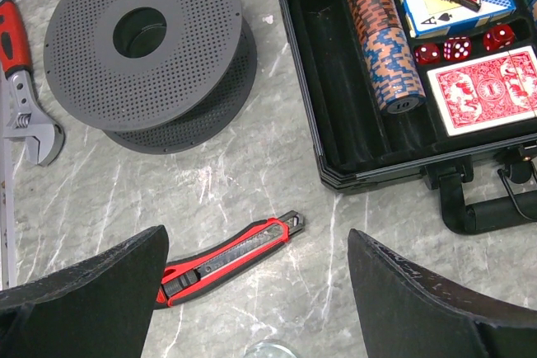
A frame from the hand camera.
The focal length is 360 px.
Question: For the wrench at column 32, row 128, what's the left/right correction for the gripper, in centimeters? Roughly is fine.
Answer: 26 centimeters left

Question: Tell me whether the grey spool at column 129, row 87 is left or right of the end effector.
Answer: Left

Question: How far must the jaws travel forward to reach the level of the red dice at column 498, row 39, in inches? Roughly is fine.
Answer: 9 inches

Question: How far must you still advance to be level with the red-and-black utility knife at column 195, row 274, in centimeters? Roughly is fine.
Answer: 7 centimeters

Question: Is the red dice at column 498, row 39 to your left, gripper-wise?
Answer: Nope

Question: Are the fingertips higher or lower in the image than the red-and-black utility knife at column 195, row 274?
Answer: Higher

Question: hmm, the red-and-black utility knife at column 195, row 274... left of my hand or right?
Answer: Left

